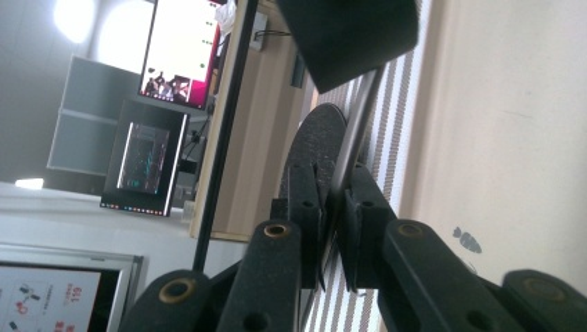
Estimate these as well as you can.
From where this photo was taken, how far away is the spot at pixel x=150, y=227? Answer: 138.3 cm
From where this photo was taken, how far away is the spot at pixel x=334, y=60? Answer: 6.1 cm
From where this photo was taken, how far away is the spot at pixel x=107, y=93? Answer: 184.4 cm
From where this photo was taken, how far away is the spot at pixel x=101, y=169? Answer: 184.3 cm
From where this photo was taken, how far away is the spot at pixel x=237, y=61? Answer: 113.1 cm
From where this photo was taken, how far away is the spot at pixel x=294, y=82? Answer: 153.0 cm
